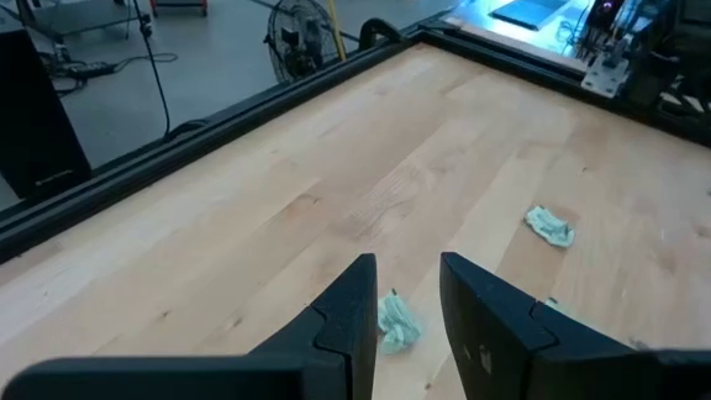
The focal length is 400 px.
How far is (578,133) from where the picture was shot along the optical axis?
1.750 feet

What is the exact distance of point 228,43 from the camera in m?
2.674

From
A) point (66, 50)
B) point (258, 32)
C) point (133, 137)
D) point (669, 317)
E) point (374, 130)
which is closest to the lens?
point (669, 317)

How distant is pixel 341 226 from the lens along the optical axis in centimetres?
36.2

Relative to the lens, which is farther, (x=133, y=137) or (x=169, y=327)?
(x=133, y=137)

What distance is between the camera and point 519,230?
1.250ft

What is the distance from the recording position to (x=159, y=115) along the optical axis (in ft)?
6.604

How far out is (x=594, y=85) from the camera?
2.005ft

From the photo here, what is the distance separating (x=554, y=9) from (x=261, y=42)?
2965 millimetres

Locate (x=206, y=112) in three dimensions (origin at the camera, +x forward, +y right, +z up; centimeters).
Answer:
(204.3, -75.2, 44.2)

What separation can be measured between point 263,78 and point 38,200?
128.5 cm

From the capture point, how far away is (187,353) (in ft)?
0.867

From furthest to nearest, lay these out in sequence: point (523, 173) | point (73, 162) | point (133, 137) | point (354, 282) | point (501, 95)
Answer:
1. point (133, 137)
2. point (73, 162)
3. point (501, 95)
4. point (523, 173)
5. point (354, 282)

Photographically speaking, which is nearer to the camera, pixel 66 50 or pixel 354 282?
pixel 354 282

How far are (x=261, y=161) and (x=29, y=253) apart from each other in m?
0.203

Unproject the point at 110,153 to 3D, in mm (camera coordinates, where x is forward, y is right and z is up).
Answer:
(1765, -1067, 203)

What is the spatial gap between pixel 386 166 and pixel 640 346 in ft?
0.901

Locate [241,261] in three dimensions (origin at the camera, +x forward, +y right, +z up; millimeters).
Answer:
(323, -91, -49)

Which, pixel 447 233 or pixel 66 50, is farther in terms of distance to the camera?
pixel 66 50

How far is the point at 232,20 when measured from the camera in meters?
2.967

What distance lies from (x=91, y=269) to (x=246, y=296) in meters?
0.118

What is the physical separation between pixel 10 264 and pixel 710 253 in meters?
0.615

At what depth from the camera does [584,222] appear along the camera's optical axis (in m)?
0.399
